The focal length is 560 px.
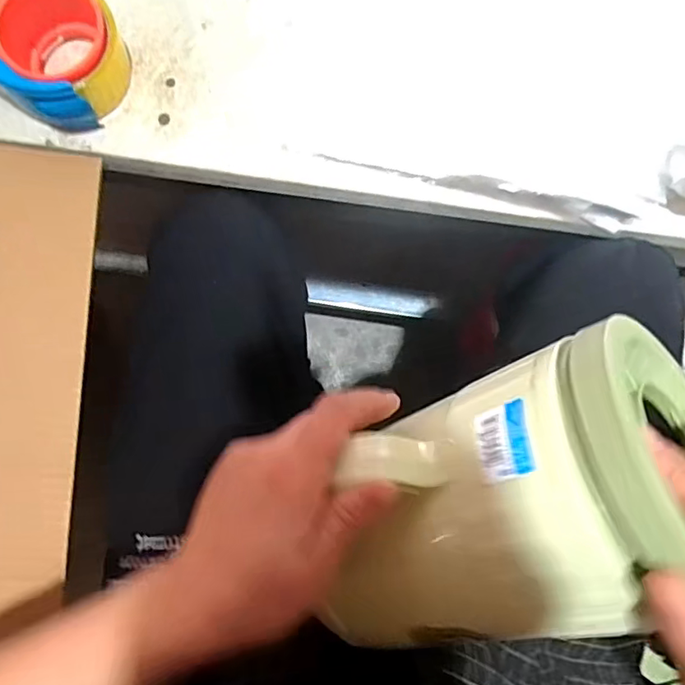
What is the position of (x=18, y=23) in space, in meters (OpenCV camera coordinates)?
(-0.231, -0.227, 0.397)

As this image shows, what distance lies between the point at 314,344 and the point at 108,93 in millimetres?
670

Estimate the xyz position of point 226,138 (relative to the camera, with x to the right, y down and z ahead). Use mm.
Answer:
(-95, -166, 461)

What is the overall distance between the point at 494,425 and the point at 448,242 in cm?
100.4

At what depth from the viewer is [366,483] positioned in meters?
0.259

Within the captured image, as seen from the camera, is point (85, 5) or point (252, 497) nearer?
point (252, 497)

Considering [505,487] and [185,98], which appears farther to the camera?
[185,98]

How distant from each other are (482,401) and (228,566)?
0.471 feet

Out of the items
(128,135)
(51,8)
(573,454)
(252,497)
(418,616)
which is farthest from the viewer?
(128,135)

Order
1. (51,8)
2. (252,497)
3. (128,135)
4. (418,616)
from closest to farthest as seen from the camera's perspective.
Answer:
(252,497) → (418,616) → (51,8) → (128,135)

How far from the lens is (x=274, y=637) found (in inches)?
9.77

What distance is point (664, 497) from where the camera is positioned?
20.7 centimetres

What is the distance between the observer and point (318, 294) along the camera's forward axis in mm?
894

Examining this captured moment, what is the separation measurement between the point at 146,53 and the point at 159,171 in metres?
0.103

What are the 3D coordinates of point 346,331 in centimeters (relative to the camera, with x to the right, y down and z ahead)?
(0.7, -1.9, 109.1)

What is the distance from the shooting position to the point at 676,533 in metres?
0.204

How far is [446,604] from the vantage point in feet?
0.926

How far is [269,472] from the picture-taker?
0.264 meters

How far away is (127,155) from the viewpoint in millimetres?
447

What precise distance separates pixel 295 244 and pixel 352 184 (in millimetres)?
726

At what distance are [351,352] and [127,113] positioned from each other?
2.249ft

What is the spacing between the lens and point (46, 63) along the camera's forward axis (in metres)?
0.453
